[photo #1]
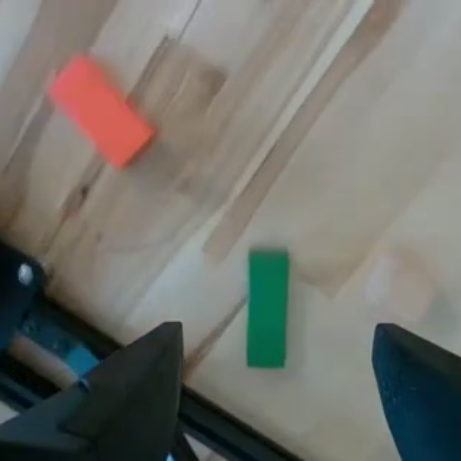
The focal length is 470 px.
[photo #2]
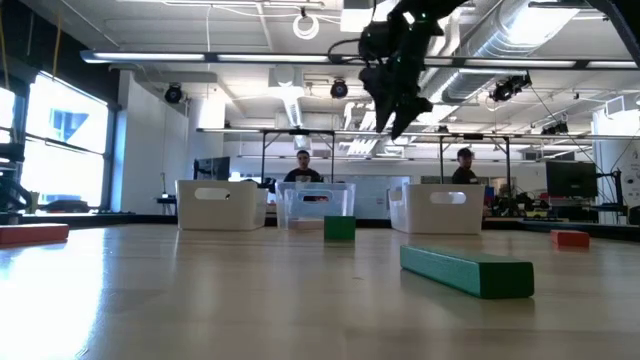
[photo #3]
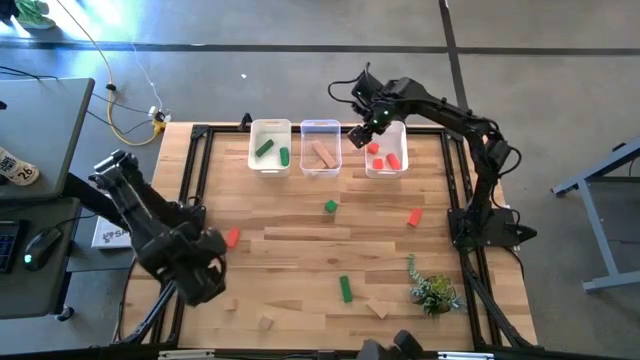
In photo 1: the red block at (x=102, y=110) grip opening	3 centimetres
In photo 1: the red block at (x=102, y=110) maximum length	6 centimetres
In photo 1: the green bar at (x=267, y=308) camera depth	30 centimetres
